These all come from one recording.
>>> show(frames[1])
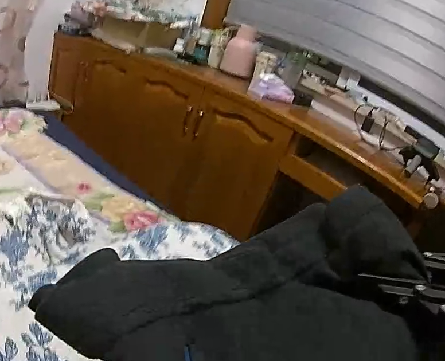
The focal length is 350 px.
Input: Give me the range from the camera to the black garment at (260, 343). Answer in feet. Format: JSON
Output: {"value_ft": 0.4}
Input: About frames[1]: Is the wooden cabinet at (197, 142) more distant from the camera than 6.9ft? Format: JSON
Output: {"value": false}
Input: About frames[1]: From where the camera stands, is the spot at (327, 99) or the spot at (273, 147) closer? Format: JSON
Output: {"value": "spot at (273, 147)"}
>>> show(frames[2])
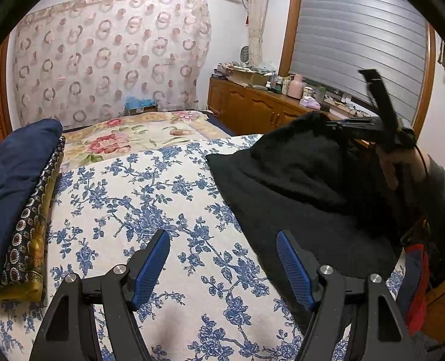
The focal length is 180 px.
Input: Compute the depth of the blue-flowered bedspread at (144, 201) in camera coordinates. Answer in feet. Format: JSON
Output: {"value_ft": 0.8}
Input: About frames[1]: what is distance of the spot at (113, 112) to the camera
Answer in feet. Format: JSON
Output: {"value_ft": 4.9}
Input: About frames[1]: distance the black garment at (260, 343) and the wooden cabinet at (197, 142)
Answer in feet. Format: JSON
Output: {"value_ft": 3.8}
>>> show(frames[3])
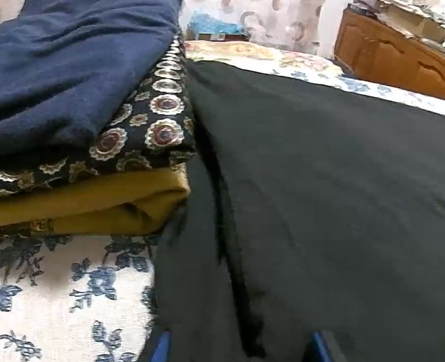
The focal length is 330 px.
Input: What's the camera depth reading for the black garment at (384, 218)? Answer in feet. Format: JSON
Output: {"value_ft": 0.5}
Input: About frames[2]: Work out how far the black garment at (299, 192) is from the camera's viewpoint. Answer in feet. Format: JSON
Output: {"value_ft": 0.9}
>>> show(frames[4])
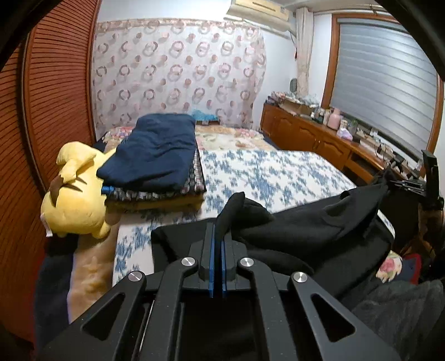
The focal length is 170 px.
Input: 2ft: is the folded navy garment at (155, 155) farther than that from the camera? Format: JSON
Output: {"value": false}
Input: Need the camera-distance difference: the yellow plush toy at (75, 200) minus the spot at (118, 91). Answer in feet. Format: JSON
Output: {"value_ft": -3.8}
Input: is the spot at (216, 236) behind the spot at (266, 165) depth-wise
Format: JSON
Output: {"value": false}
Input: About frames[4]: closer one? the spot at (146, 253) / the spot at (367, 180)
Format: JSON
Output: {"value": "spot at (146, 253)"}
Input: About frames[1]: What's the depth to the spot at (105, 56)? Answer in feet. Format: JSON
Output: {"value_ft": 4.9}
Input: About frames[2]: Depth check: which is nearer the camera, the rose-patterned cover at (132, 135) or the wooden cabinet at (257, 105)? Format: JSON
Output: {"value": "rose-patterned cover"}
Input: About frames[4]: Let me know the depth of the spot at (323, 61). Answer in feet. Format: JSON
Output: {"value_ft": 4.4}
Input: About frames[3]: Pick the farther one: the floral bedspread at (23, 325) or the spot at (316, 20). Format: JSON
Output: {"value": "spot at (316, 20)"}
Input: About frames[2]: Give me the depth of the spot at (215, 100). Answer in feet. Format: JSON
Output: {"value_ft": 6.4}
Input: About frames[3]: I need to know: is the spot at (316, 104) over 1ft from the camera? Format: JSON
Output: {"value": false}
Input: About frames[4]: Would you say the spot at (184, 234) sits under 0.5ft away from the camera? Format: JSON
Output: {"value": false}
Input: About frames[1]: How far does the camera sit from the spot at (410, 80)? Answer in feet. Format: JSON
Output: {"value_ft": 4.1}
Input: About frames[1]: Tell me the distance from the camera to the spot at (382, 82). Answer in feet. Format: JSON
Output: {"value_ft": 4.3}
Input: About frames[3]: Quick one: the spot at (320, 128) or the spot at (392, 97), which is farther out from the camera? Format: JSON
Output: {"value": "spot at (392, 97)"}
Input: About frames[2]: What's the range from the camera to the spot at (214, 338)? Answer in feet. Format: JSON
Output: {"value_ft": 0.4}
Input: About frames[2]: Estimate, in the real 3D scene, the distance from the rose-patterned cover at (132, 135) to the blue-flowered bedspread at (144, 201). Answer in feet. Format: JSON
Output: {"value_ft": 2.7}
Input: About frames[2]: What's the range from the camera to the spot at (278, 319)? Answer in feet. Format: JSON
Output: {"value_ft": 0.4}
